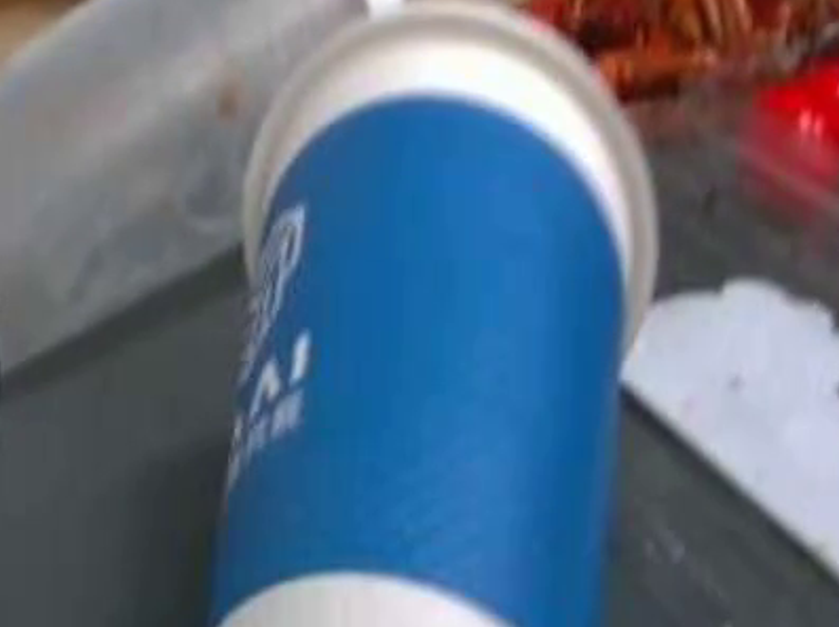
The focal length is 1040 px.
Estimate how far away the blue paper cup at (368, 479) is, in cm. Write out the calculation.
Real size ≈ 6.4 cm
Edges: (231, 465), (609, 504)
Size in pixels = √((609 − 231)² + (504 − 465)²) = 380 px
Depth = focal length × real size ÷ size in pixels = 1040 × 6.4 ÷ 380 = 17.5 cm
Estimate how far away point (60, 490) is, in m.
0.265
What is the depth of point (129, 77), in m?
0.287
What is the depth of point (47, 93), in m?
0.287
